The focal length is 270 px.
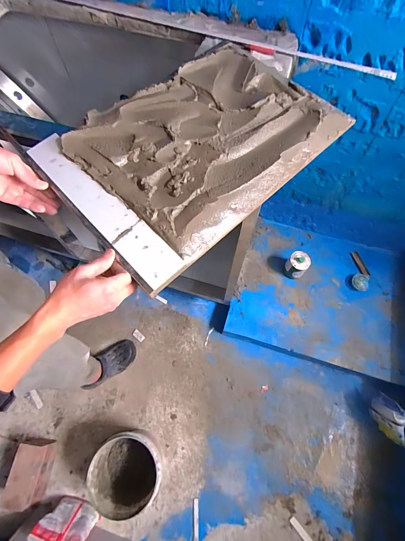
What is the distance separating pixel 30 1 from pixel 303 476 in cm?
194.6

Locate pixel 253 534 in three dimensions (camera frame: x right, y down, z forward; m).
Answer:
(0.193, 1.003, 1.034)

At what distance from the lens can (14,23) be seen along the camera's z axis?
3.621 feet

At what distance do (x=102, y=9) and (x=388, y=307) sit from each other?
1.574 metres

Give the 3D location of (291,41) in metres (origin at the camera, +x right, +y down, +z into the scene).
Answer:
(0.243, -0.623, 0.739)

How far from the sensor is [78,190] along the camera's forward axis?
0.512 metres

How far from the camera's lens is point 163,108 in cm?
58.8

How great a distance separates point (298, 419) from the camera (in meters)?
1.203

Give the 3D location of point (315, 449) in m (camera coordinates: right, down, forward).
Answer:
(0.480, 0.759, 1.153)

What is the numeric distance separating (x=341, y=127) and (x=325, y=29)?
14.89 inches

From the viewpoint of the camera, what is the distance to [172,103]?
591 millimetres

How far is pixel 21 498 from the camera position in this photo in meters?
0.950

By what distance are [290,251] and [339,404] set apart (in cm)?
73.9

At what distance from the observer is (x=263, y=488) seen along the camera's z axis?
43.33 inches

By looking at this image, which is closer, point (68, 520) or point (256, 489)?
point (68, 520)

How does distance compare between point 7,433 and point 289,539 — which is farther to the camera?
point 7,433

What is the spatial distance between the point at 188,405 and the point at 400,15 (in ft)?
4.724

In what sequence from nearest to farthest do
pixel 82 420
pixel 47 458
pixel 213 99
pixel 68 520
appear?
pixel 213 99, pixel 68 520, pixel 47 458, pixel 82 420

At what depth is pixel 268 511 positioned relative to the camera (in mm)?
1068

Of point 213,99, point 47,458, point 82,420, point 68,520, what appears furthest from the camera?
point 82,420

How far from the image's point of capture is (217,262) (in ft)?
3.741

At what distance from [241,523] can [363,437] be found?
0.603 m

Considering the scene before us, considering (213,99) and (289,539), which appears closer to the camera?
(213,99)
